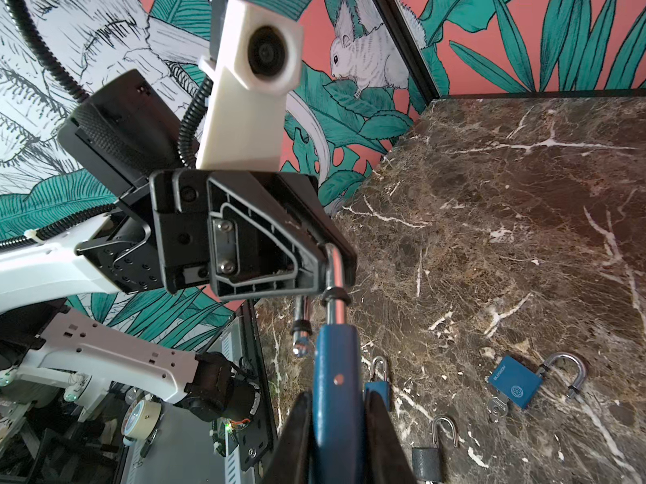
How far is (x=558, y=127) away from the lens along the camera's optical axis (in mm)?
407

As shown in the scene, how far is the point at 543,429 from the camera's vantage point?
241 mm

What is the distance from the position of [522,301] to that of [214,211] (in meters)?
0.35

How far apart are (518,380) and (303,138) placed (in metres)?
0.61

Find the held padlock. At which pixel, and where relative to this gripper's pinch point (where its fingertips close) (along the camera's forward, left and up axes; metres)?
(334, 377), offset (-0.018, 0.000, 0.018)

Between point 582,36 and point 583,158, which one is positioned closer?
point 583,158

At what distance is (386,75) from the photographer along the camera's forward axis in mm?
700

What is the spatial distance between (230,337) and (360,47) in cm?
76.1

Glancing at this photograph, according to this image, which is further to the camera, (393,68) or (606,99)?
(393,68)

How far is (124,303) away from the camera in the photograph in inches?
27.46

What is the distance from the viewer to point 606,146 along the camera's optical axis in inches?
13.54

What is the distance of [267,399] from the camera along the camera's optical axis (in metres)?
0.52

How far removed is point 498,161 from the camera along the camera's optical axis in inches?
17.73

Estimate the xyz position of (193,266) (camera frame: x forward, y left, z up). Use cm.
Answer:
(16.1, 7.5, -1.4)

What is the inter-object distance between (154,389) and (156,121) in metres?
0.38

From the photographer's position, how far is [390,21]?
641 mm

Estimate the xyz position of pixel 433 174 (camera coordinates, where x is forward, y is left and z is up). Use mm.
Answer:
(549, -226, 129)

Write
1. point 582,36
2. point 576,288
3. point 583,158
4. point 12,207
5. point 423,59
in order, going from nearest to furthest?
point 576,288
point 583,158
point 582,36
point 12,207
point 423,59
